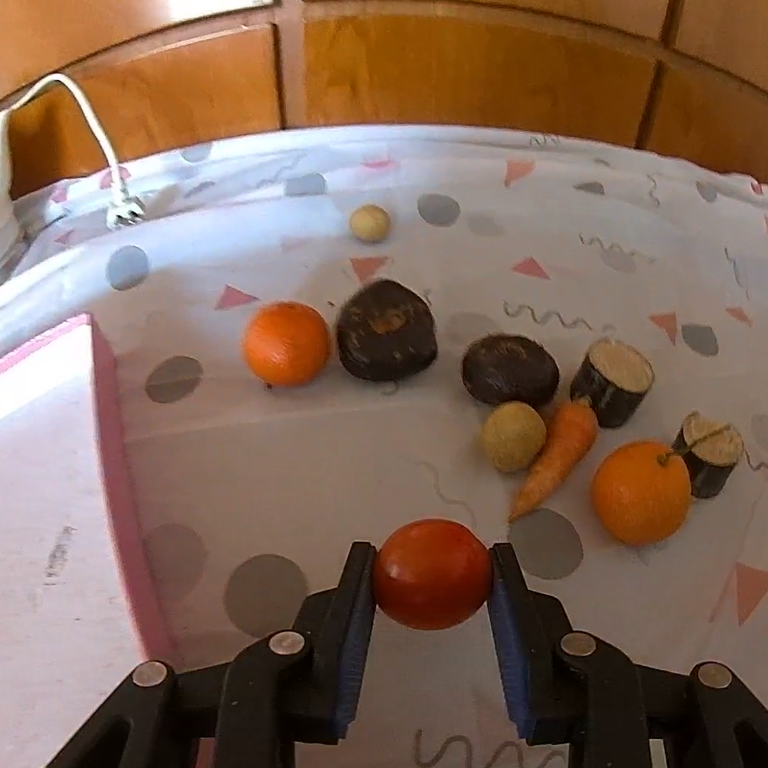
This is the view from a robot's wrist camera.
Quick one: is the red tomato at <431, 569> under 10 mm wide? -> no
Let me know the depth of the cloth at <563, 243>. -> 305 mm
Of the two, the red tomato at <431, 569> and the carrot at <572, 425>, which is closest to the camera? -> the red tomato
